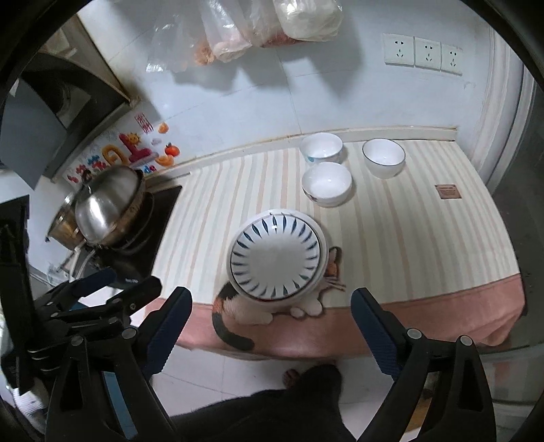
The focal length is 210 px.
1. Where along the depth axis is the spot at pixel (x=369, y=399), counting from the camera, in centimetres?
Depth: 72.6 centimetres.
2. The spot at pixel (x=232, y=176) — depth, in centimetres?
Close to 63.7 centimetres.
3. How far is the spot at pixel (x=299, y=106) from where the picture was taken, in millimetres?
Maybe 505 millimetres.
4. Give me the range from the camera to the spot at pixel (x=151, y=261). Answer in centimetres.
It's roughly 54.7 centimetres from the lens.
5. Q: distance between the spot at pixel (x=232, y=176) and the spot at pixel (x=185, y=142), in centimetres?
20.9 centimetres
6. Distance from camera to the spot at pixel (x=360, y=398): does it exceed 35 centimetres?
yes
